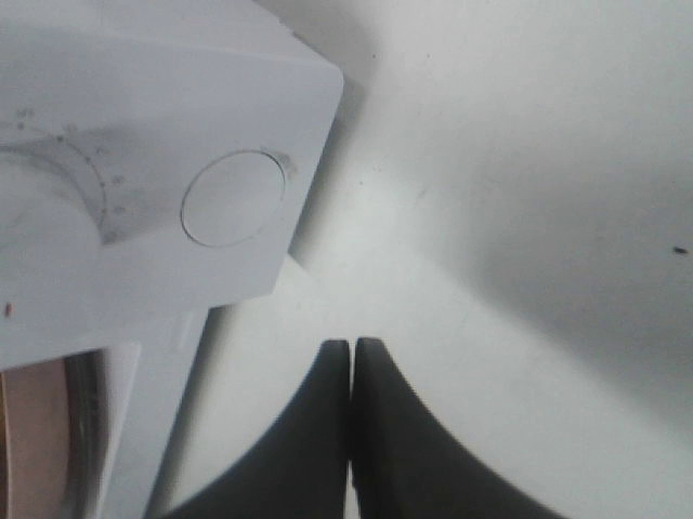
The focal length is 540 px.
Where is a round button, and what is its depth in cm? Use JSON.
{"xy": [234, 197], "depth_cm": 16.5}
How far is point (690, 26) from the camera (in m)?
0.113
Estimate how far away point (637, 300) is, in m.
0.126
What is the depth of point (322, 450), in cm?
7.5
